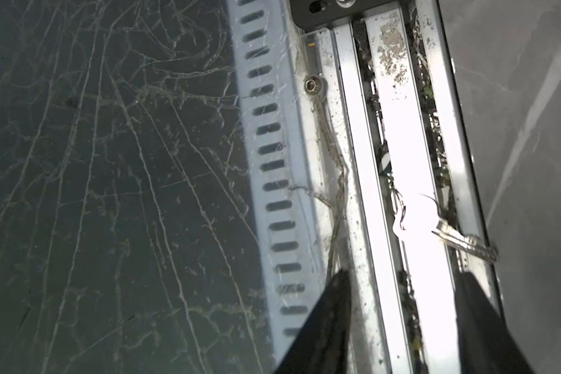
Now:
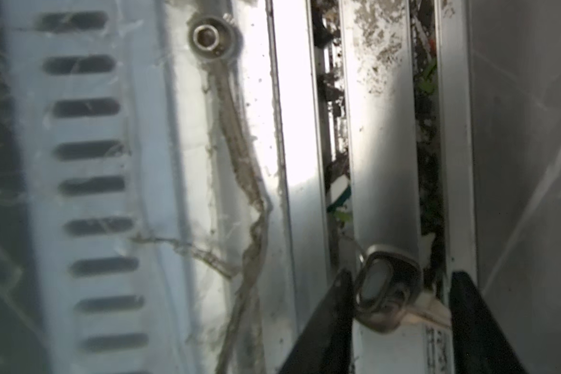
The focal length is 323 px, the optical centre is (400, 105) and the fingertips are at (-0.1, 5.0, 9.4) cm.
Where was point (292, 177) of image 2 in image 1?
[358, 154]
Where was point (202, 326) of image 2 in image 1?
[320, 237]
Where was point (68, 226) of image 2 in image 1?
[264, 186]
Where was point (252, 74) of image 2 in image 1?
[333, 100]
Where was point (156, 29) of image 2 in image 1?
[291, 86]
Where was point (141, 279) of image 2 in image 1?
[293, 211]
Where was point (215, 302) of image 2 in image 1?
[326, 223]
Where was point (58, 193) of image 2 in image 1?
[260, 169]
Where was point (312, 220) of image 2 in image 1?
[371, 178]
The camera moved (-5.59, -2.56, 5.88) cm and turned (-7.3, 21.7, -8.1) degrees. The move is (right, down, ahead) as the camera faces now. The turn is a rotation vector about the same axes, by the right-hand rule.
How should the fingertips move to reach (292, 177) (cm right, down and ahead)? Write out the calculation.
Match in image 1: (358, 154)
Lens distortion: small
Without the rotation = (358, 154) rotated by (7.3, -21.7, 8.1) degrees = (217, 99)
Shift in y = 99 - 177 = -78 px
Pixels from centre = 99 - 105 = -6 px
Depth = (focal length * move down - pixels from centre * move ahead) / shift = (323 * (-2.56) - (-6) * 5.88) / (-78) = (-826.88 - (-35.28)) / (-78) = -791.6 / (-78) = 10.1 cm
Right of the camera ≈ -3.4 cm
Down from the camera ≈ 2.1 cm
Offset = (right, down, depth) - fingertips = (-3.4, 2.1, 10.1) - (-0.1, 5.0, 9.4) = (-3.3, -2.9, 0.7) cm
Between the fingers? no
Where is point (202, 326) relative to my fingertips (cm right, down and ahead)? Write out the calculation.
Match in image 1: (320, 237)
Lens distortion: small
Without the rotation = (320, 237) rotated by (7.3, -21.7, 8.1) degrees = (157, 188)
Shift in y = 188 - 326 = -138 px
Pixels from centre = 188 - 105 = 83 px
Depth = (focal length * move down - pixels from centre * move ahead) / shift = (323 * (-2.56) - 83 * 5.88) / (-138) = (-826.88 - 488.04) / (-138) = -1314.92 / (-138) = 9.5 cm
Right of the camera ≈ -5.9 cm
Down from the camera ≈ 6.2 cm
Offset = (right, down, depth) - fingertips = (-5.9, 6.2, 9.5) - (-0.1, 5.0, 9.4) = (-5.8, 1.2, 0.1) cm
Between the fingers? no
